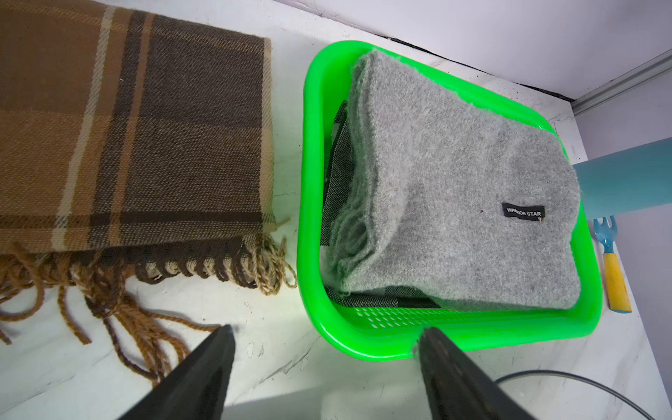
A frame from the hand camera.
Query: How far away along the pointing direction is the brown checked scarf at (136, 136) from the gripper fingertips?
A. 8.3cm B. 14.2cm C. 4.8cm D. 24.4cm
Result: B.
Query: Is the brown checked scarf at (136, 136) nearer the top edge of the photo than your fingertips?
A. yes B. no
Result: A.
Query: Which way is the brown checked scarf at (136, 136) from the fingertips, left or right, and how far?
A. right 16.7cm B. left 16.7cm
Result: B.
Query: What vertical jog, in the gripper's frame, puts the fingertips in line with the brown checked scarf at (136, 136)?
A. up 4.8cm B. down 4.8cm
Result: A.
